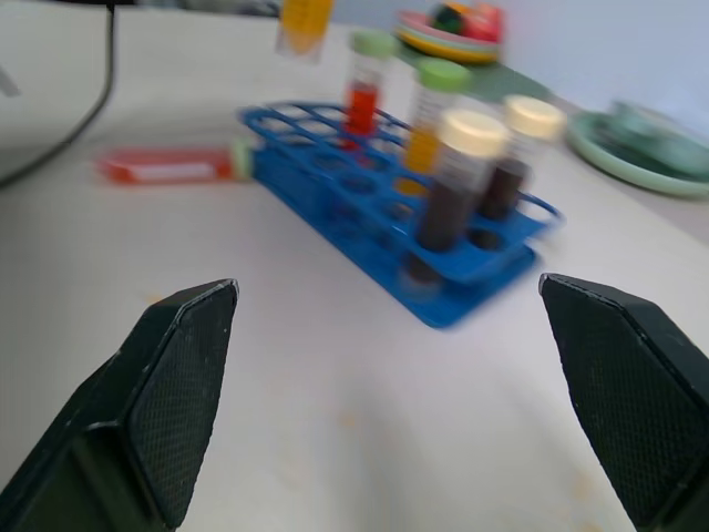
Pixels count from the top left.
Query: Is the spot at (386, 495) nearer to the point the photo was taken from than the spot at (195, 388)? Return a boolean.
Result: False
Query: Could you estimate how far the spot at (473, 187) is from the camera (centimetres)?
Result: 23.8cm.
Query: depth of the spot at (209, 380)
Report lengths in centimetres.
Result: 8.3cm.
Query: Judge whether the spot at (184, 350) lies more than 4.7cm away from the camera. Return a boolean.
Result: True
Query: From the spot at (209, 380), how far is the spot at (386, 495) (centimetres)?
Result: 13.7cm.
